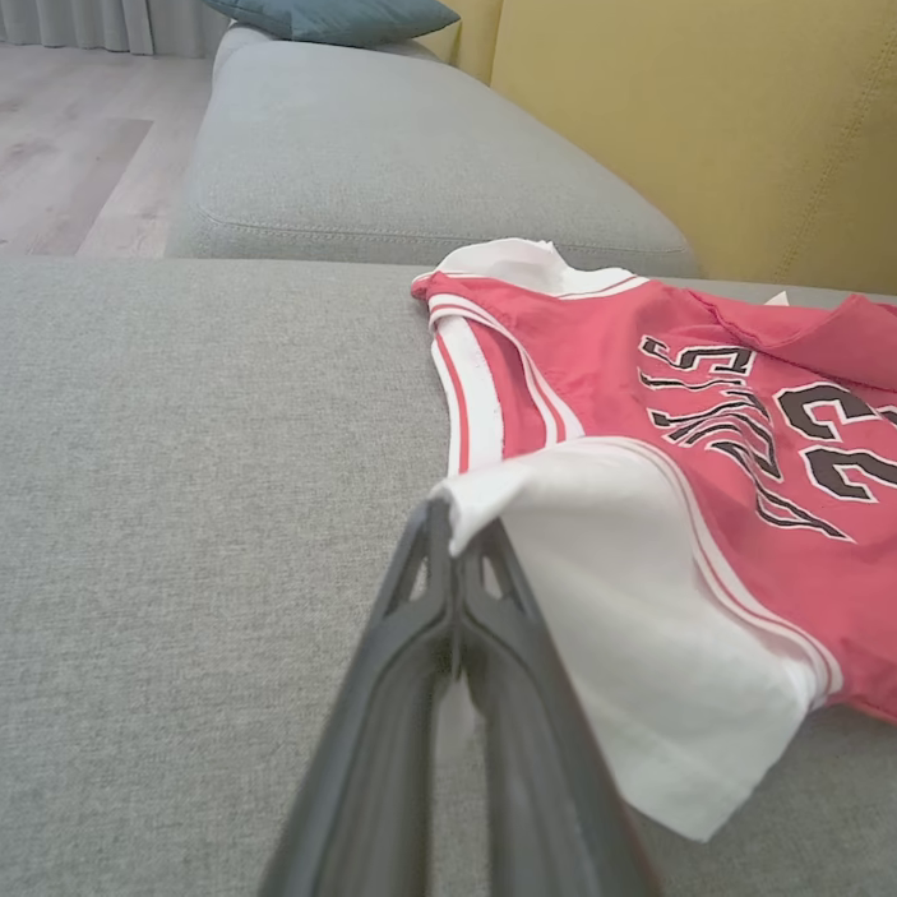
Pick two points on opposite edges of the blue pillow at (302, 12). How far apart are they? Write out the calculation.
Actual span ≈ 57.2 cm
Edges: (220, 12), (454, 12)
Apparent span = 454 - 220 = 234 px
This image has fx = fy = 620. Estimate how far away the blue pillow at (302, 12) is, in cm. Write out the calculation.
Depth = focal length × actual span / apparent span = 620 × 57.2 / 234 = 151.6 cm
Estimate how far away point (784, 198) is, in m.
0.633
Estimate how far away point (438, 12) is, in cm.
152.2
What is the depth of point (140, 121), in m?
1.974
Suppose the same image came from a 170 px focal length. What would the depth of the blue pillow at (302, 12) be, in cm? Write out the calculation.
Depth = focal length × actual span / apparent span = 170 × 57.2 / 234 = 41.6 cm
